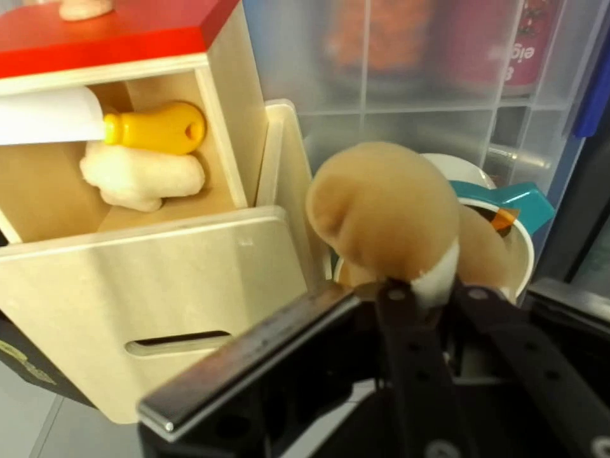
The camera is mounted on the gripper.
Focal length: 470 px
closest between the spot at pixel <474, 254> and the spot at pixel <68, 289>: spot at pixel <474, 254>
d(the spot at pixel <71, 316>, the yellow-handled white utensil at <67, 119>) (centimeters): 9.5
closer one (the yellow-handled white utensil at <67, 119>, the spot at pixel <540, 156>): yellow-handled white utensil at <67, 119>
the open drawer at <236, 108> camera depth (centimeters): 19.7
more distant: the spot at pixel <71, 316> or the spot at pixel <447, 434>: spot at pixel <71, 316>
camera depth of the spot at pixel <332, 73> (centimeters): 27.2
the spot at pixel <312, 317> z distance from camera (centimeters): 11.6
